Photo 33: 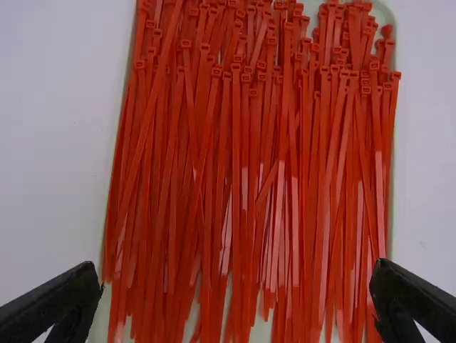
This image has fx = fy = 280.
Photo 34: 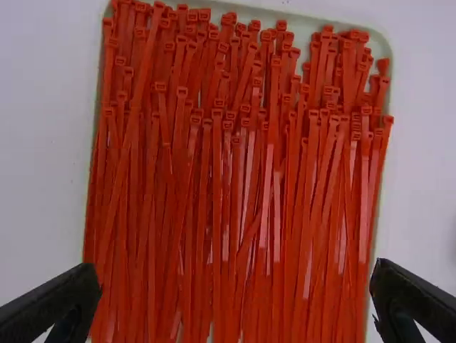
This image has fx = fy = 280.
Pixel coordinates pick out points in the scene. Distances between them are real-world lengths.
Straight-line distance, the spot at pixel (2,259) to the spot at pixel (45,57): 0.169 m.
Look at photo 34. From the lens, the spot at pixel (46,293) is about 0.070 m away.
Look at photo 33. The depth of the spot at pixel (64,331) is 0.081 m.
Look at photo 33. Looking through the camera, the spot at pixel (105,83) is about 0.258 m away.
